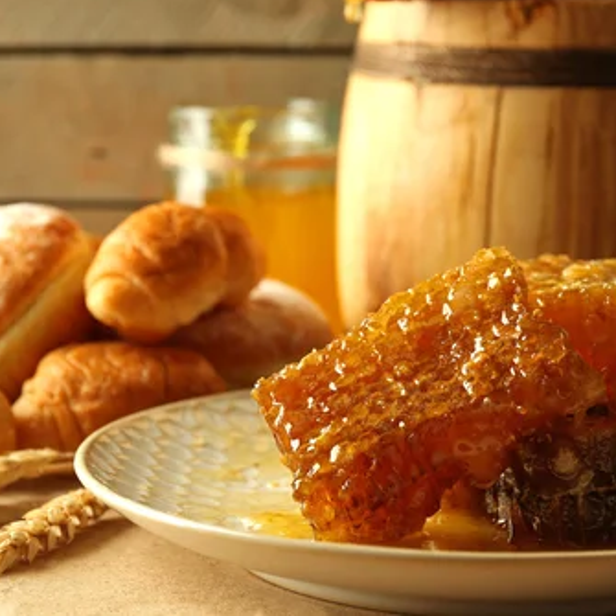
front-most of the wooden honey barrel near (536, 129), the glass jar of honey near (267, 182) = wooden honey barrel
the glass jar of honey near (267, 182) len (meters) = 0.104
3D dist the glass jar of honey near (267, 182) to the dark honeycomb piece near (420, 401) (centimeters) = 29.5
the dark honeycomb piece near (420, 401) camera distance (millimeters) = 567
